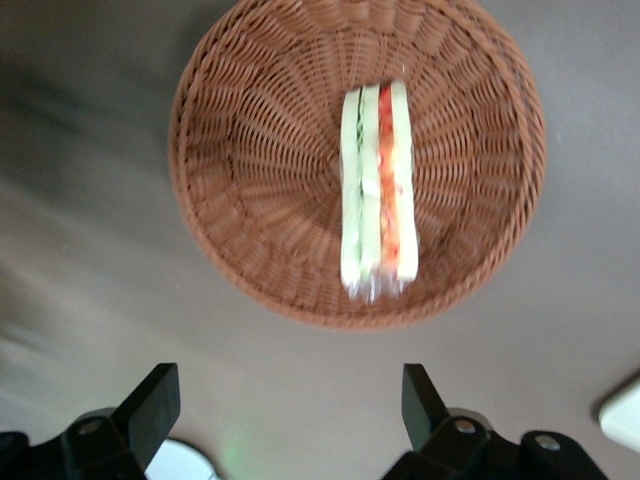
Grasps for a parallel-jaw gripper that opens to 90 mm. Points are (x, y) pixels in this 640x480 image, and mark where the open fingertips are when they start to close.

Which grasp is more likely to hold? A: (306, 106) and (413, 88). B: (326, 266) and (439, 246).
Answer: B

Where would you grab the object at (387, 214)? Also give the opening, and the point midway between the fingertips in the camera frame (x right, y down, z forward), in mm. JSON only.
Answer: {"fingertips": [[328, 253], [432, 249]], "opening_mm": 74, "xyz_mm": [41, 5, 280]}

